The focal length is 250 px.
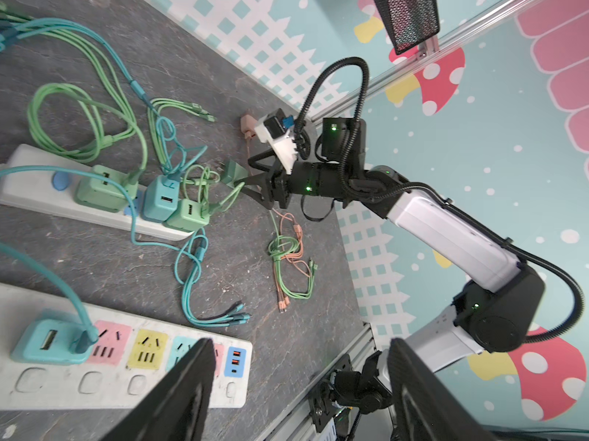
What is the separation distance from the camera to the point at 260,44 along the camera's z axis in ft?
2.02

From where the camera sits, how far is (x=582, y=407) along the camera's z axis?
57.0cm

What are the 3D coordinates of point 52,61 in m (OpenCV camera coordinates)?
(-0.291, -0.180, 0.298)

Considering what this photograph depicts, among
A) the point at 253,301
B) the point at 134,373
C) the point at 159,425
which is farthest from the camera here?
the point at 253,301

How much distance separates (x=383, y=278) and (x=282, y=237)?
1.466 ft

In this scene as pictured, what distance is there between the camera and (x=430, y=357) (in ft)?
1.40

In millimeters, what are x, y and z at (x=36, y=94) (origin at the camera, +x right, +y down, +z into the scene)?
(-243, -111, 235)

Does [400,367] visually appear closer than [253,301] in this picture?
Yes

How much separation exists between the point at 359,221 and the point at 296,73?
497 millimetres

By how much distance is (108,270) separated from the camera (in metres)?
0.29

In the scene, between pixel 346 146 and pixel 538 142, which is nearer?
pixel 346 146

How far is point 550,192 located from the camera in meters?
0.60

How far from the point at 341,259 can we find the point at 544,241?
514 millimetres

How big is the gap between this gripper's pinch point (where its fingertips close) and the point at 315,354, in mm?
526

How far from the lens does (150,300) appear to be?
1.050 feet

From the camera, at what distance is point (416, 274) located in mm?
770

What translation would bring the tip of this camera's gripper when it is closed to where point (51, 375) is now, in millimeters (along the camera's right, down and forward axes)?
(-206, 74, 121)

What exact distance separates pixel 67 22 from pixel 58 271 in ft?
0.94

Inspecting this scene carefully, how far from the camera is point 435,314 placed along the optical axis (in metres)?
0.74

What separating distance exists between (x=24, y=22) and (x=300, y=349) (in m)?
0.61

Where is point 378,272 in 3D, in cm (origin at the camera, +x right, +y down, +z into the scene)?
(28.7, 16.4, 83.6)

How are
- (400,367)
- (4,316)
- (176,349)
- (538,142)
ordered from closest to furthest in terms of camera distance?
(400,367) < (4,316) < (176,349) < (538,142)

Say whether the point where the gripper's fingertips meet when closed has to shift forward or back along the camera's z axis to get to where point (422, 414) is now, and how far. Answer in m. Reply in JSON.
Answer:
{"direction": "back", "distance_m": 0.025}

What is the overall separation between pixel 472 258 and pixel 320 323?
371mm

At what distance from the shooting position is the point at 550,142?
0.60 m

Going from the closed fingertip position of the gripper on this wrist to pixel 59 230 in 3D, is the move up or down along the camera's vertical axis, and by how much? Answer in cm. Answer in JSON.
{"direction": "up", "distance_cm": 3.8}

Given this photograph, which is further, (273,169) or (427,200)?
(273,169)
